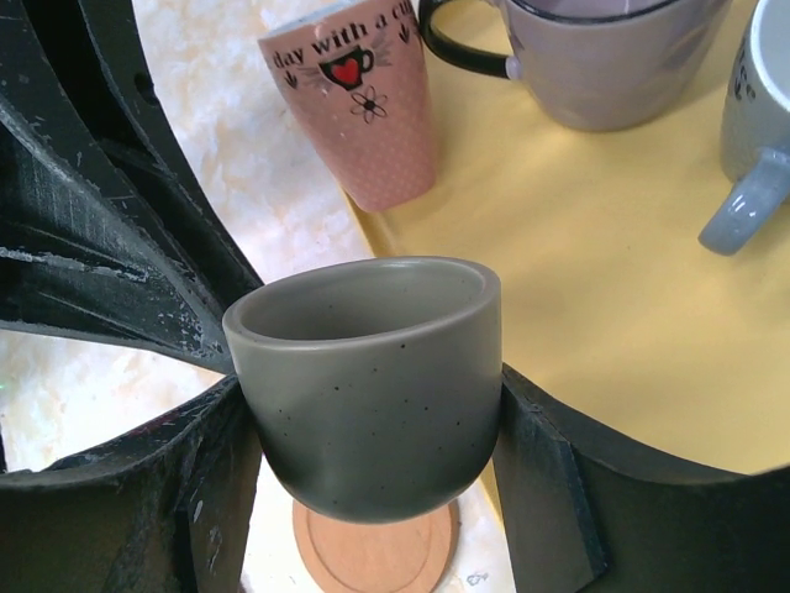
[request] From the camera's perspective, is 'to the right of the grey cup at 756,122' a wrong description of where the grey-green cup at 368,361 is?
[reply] Yes
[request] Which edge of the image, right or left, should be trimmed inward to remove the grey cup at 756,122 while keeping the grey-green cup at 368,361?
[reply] Right
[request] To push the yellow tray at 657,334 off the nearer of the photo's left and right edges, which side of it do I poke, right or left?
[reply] Left
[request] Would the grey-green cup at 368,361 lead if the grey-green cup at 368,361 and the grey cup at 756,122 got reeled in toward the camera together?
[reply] Yes
